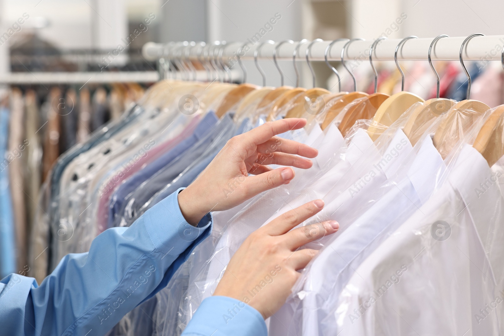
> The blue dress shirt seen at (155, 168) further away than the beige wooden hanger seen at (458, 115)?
yes
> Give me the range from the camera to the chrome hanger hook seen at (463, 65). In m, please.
1.001 m
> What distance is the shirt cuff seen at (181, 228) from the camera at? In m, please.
1.032 m
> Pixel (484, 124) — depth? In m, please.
0.923 m
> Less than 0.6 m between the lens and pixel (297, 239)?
no
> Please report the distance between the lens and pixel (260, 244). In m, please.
0.903 m
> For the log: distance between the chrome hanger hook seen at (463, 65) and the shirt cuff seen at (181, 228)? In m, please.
0.467 m
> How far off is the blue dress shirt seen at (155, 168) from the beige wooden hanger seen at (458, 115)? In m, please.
0.595 m
